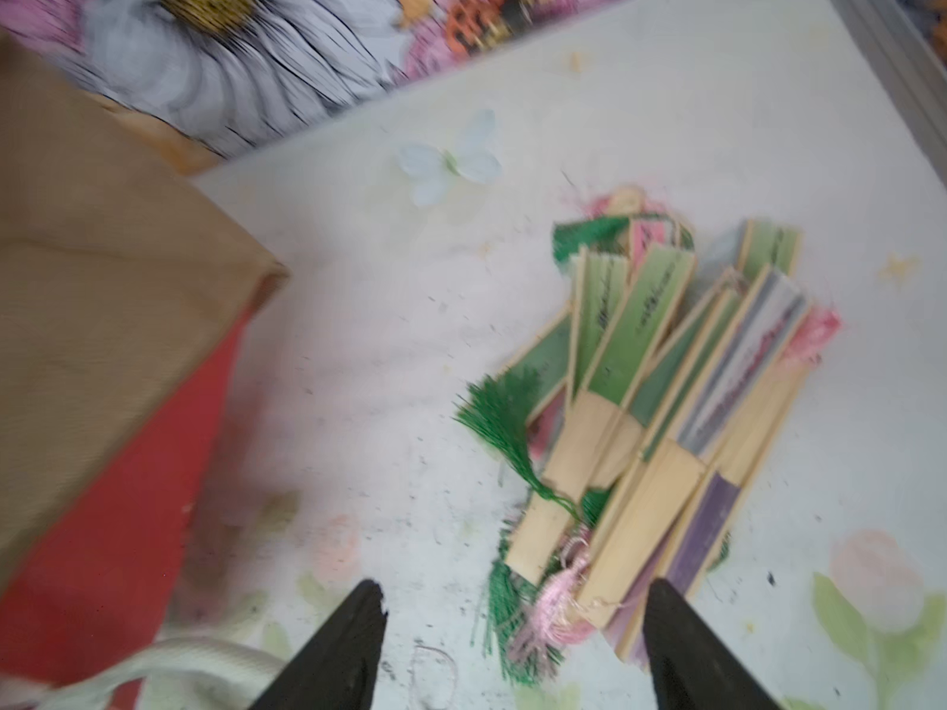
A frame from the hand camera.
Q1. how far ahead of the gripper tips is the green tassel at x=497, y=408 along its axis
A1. 16.6 centimeters.

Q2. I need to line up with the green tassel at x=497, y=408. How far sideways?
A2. Left: 1.3 centimeters.

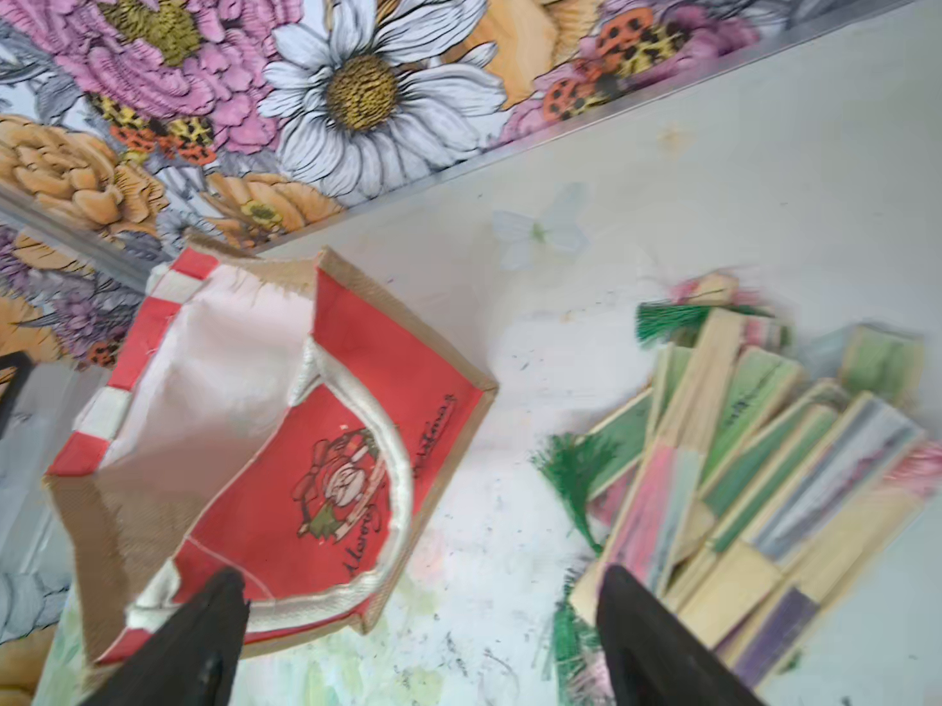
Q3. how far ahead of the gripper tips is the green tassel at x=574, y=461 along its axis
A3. 21.1 centimeters.

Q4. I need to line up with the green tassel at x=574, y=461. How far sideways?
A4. Right: 12.3 centimeters.

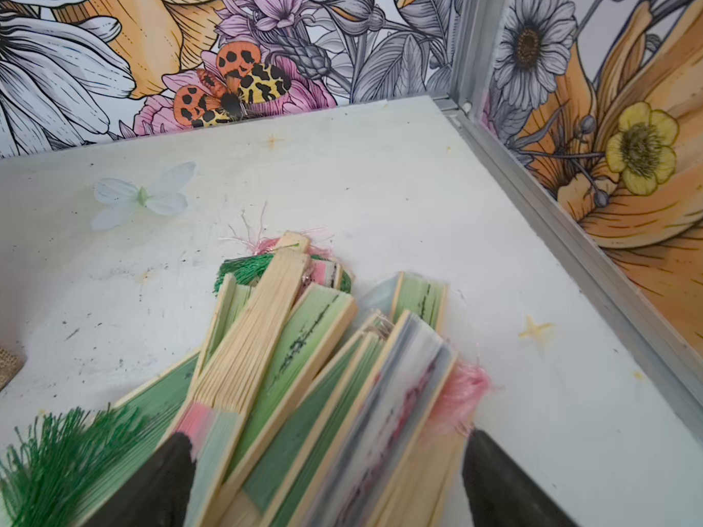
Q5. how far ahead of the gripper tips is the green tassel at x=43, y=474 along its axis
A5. 3.0 centimeters.

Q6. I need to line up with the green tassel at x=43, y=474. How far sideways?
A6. Left: 12.5 centimeters.

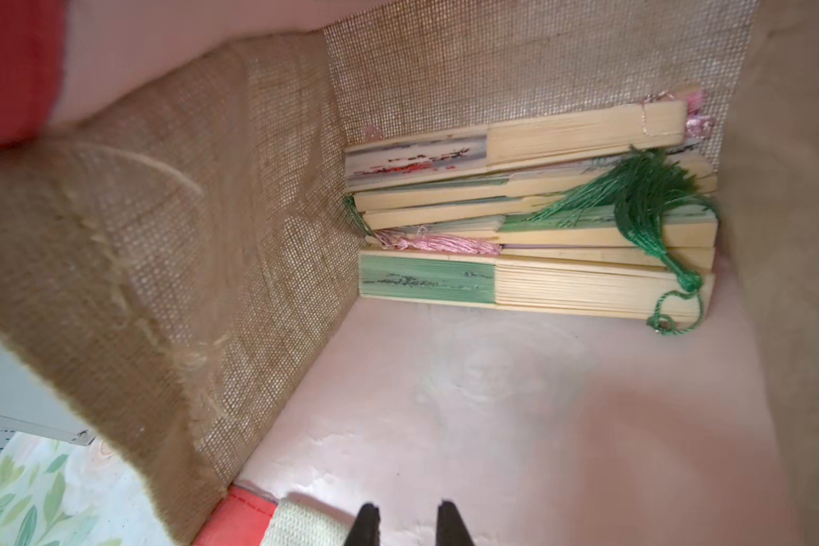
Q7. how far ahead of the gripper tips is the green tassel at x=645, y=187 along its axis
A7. 12.5 centimeters.

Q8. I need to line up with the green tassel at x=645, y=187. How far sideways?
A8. Right: 11.9 centimeters.

